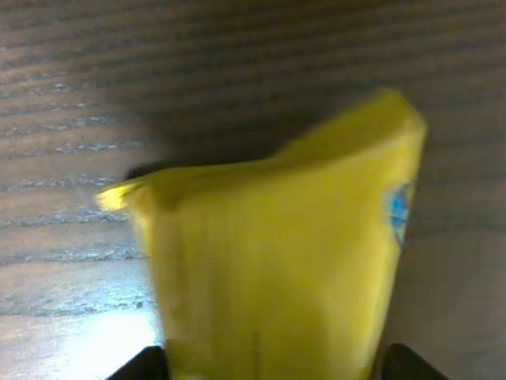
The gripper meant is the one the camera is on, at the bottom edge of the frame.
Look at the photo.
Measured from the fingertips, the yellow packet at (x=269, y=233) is 0.035 meters away.
